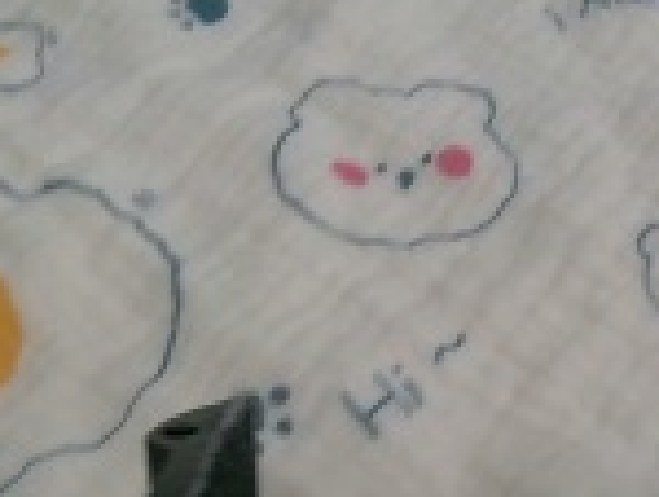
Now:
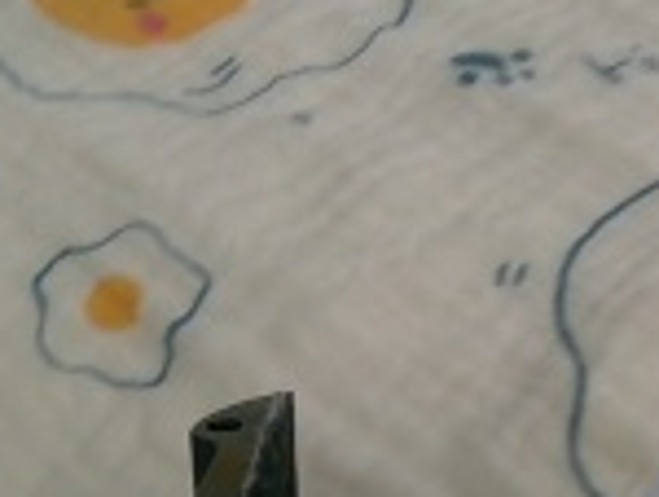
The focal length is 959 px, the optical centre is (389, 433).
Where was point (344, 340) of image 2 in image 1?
out of view
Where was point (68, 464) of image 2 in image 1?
out of view
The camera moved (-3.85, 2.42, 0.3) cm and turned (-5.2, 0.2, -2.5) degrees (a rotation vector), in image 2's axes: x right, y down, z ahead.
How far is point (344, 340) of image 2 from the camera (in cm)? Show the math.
Match in image 1: out of view, so can't triangulate
Depth ≈ 13.8 cm
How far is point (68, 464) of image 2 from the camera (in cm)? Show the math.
Match in image 1: out of view, so can't triangulate
Depth ≈ 12.7 cm
